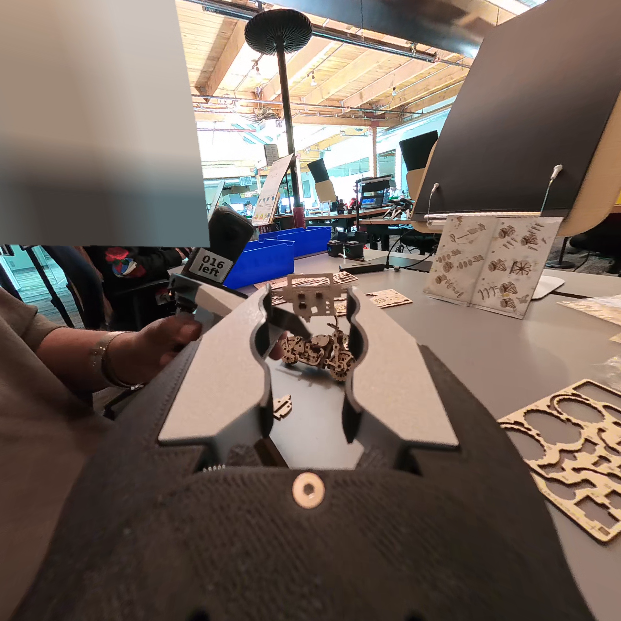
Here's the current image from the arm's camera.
Of the instruction sheet at pixel x=487, y=265 and the wooden motorcycle model at pixel x=319, y=353, the camera is closer to the wooden motorcycle model.
Of the spot at x=568, y=8 and the spot at x=394, y=41, the camera is closer to the spot at x=568, y=8.
Of the spot at x=17, y=312 and the spot at x=216, y=62, the camera is closer to the spot at x=17, y=312.
